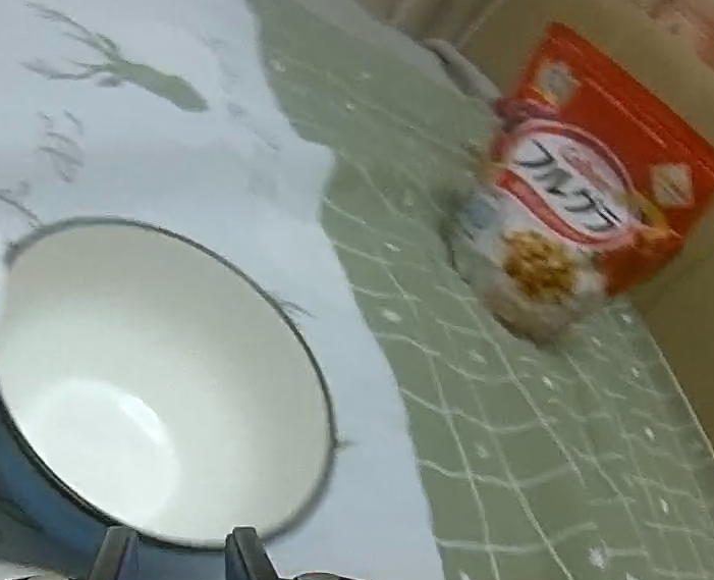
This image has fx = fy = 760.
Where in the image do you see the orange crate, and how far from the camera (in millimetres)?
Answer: This photo doesn't show any orange crate.
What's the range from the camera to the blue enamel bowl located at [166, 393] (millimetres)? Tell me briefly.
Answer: About 324 millimeters from the camera.
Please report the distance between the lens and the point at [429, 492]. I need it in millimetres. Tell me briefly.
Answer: About 414 millimeters.
